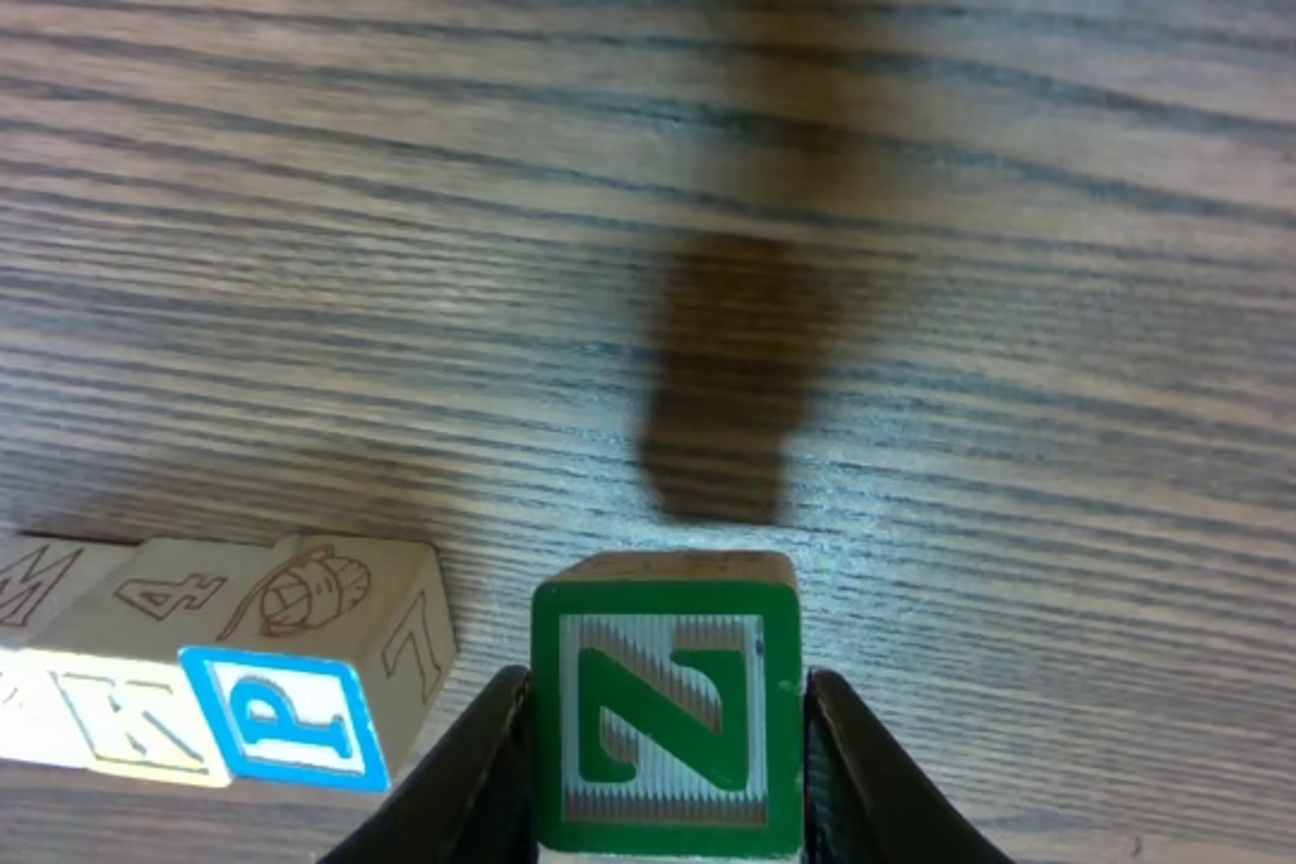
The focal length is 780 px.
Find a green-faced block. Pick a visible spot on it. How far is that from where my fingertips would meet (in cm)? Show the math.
Where the fingertips would meet: pixel (665, 714), depth: about 9.5 cm
Green-faced block: pixel (666, 632), depth: about 8.5 cm
Ahead = object depth - fingertip depth = 8.5 - 9.5 = -1.0 cm
Right of the fingertips: about 0.0 cm
Down from the fingertips: about -1.3 cm
Total distance = sqrt(ahead^2 + right^2 + down^2) = sqrt((-1.0)^2 + 0.0^2 + (-1.3)^2) = 1.6 cm
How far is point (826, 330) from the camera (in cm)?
11.0
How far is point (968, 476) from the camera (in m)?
0.12
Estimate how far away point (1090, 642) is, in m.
0.13
